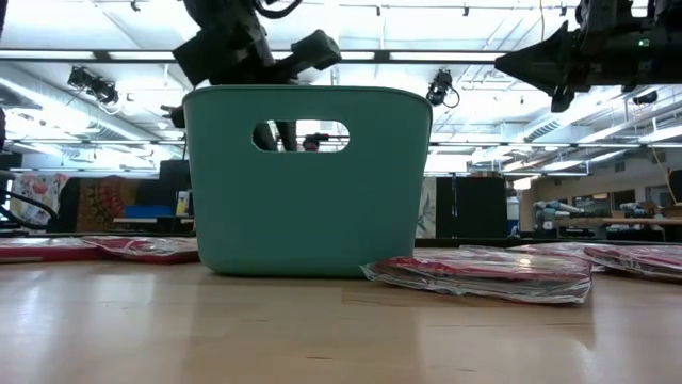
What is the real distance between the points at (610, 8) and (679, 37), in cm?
9.9
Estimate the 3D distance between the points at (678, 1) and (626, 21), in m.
0.05
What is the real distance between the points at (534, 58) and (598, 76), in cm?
6.7
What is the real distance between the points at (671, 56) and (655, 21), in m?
0.07
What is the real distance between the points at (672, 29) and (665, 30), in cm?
0.6
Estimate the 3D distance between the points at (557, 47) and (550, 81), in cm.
4.1
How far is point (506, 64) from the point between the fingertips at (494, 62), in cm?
1.8
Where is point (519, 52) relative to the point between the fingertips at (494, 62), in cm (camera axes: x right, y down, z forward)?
1.9, -0.3, -2.2
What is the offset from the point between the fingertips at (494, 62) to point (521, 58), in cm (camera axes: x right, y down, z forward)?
2.1, 0.4, -2.4
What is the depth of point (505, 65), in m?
0.42
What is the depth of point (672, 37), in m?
0.34
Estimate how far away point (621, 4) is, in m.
0.36
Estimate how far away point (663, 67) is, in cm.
35.1
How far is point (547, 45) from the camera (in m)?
0.39
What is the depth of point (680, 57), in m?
0.34
